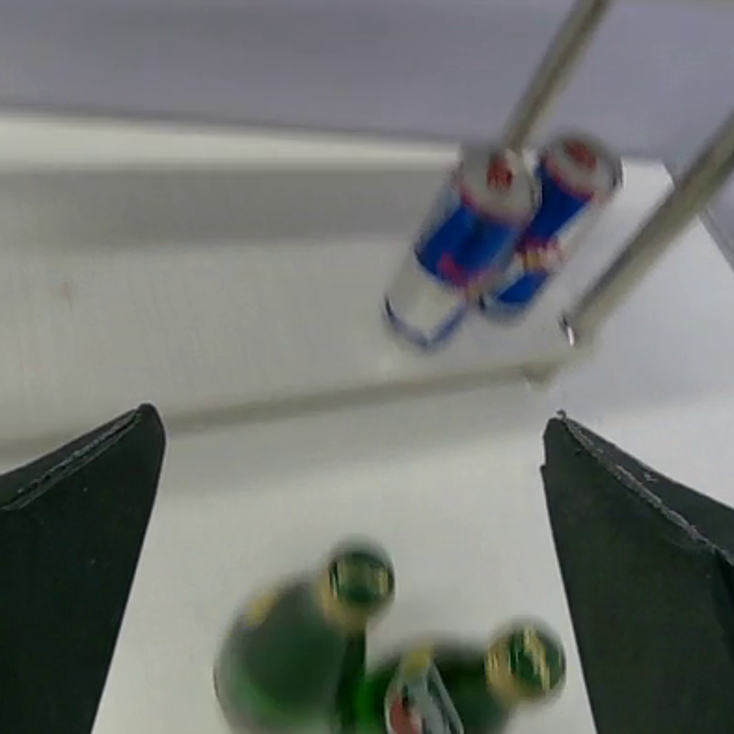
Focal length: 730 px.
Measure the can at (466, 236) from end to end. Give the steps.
Actual size ≈ 14.0 cm
Endpoints: (406, 340), (515, 154)
Size in the image = √((515 - 406)² + (340 - 154)²) = 216 px
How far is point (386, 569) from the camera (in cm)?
27.3
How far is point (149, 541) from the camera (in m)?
0.429
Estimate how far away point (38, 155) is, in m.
0.564
